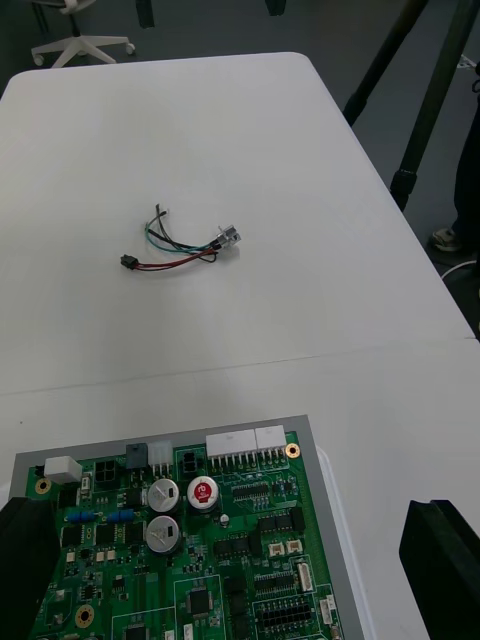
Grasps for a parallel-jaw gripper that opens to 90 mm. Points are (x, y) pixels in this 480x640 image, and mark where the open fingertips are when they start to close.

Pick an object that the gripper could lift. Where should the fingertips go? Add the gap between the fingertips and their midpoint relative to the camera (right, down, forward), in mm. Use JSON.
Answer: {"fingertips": [[66, 501], [69, 447]], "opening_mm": 32, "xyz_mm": [-102, 93, 239]}

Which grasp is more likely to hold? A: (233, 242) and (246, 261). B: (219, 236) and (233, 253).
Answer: B

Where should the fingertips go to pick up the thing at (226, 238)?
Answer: [[191, 242], [200, 269]]

